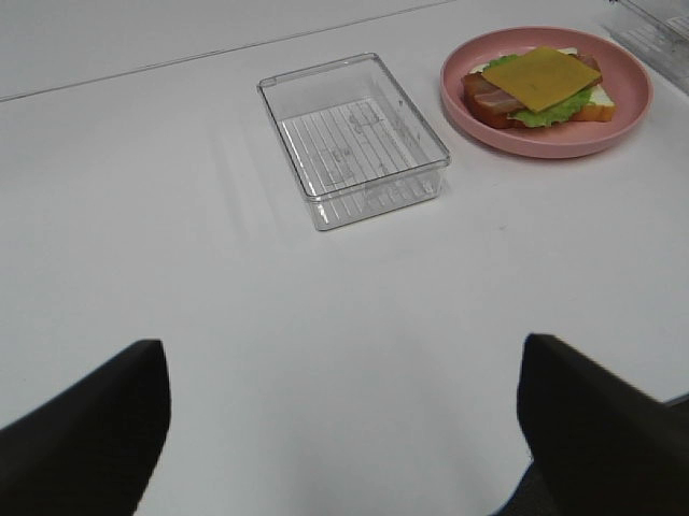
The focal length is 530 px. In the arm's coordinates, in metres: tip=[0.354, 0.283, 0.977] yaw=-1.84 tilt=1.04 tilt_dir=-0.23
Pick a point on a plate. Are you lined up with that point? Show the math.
Plate: at (539, 145)
Where the gripper would land if lowered vertically: below the picture
Gap right in the picture: about 0.175 m
Gap up in the picture: about 0.325 m
Picture right, in the arm's axes = (cos(yaw), sin(yaw)) = (cos(-1.84), sin(-1.84)) = (-0.266, -0.964)
Picture up, in the arm's axes = (-sin(yaw), cos(yaw)) = (0.964, -0.266)
Move = gap right * picture right + gap up * picture up = 0.175 * (-0.266, -0.964) + 0.325 * (0.964, -0.266) = (0.267, -0.255) m
Goal = tip + move = (0.354, 0.283) + (0.267, -0.255) = (0.621, 0.028) m
Length of the move = sqrt(0.267^2 + (-0.255)^2) = 0.369 m
Lined up (within 0.02 m)? 0.369 >= 0.02, so no
